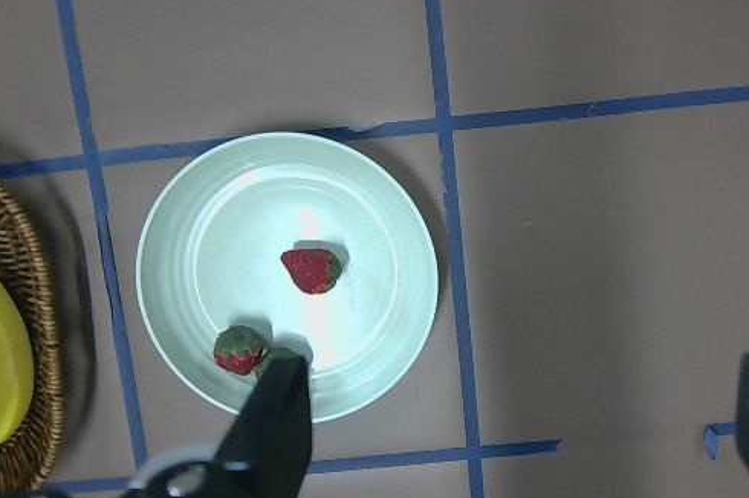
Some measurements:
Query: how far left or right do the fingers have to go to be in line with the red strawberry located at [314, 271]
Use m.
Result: left by 0.119
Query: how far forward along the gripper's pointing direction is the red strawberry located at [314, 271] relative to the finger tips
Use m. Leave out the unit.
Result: 0.289
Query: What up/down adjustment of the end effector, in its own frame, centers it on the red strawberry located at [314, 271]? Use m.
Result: down by 0.068
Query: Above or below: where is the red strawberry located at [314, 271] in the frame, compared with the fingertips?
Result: above
